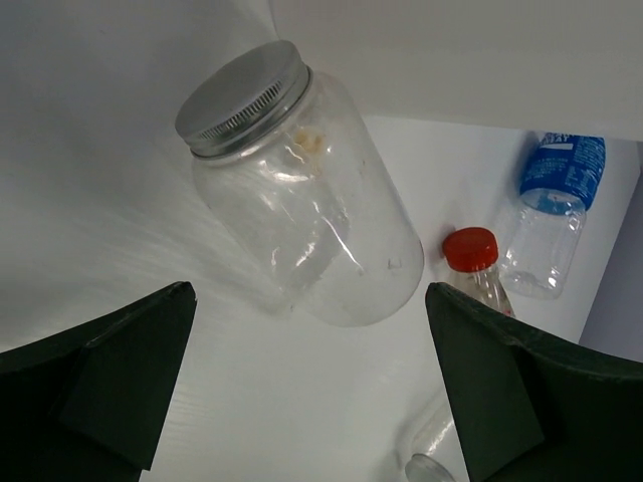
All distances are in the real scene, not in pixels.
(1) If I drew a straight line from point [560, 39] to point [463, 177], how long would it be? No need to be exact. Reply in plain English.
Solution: About 216 millimetres, straight-line.
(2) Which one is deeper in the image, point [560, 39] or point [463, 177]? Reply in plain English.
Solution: My answer is point [463, 177].
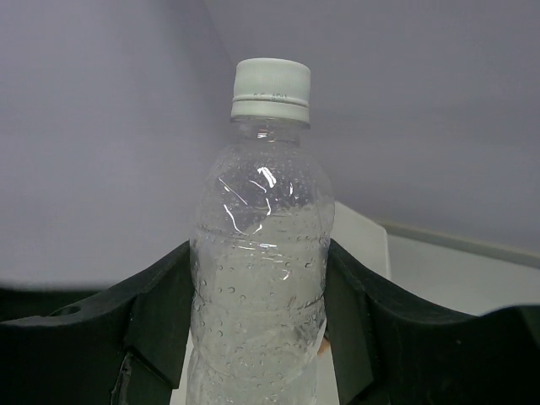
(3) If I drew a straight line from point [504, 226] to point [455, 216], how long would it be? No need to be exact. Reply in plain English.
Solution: About 82 millimetres, straight-line.
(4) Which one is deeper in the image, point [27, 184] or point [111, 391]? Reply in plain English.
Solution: My answer is point [27, 184].
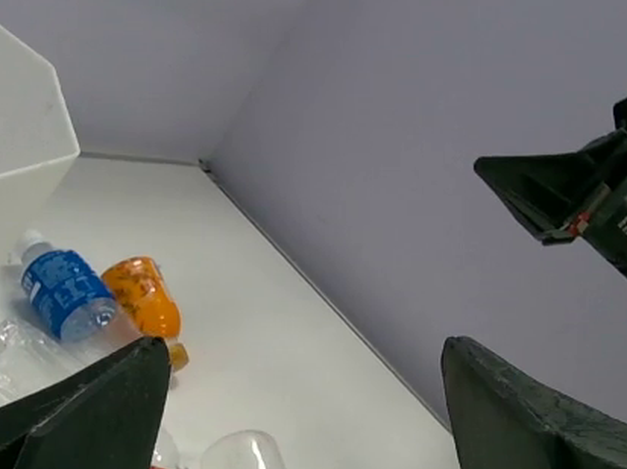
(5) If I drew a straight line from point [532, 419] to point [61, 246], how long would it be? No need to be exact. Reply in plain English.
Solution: About 658 millimetres, straight-line.
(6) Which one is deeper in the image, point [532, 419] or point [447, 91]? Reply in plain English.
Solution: My answer is point [447, 91].
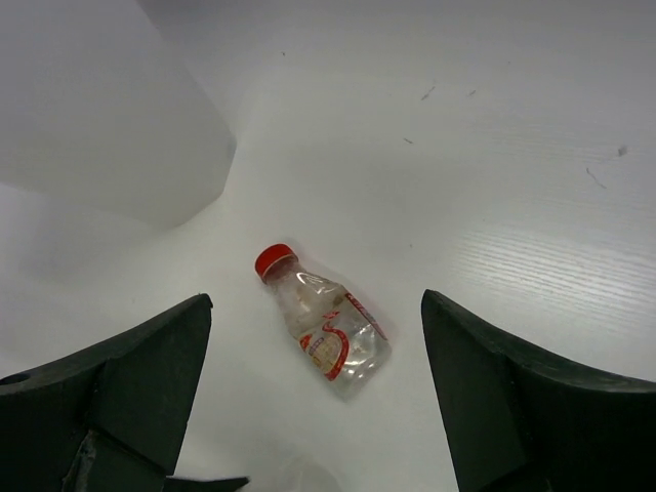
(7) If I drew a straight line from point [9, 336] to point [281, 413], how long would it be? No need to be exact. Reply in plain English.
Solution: About 380 millimetres, straight-line.
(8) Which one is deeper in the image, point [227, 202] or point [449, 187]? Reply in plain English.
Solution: My answer is point [227, 202].
